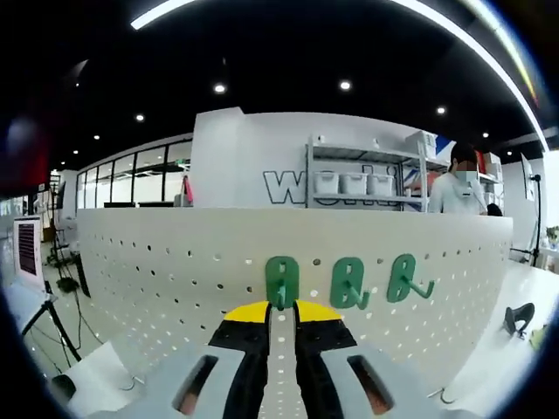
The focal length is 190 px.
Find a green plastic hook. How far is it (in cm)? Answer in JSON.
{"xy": [281, 281], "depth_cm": 13.4}
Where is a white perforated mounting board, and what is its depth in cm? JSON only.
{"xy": [158, 271], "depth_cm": 14.4}
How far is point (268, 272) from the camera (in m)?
0.14
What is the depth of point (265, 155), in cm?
250.9
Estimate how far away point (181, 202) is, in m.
2.25
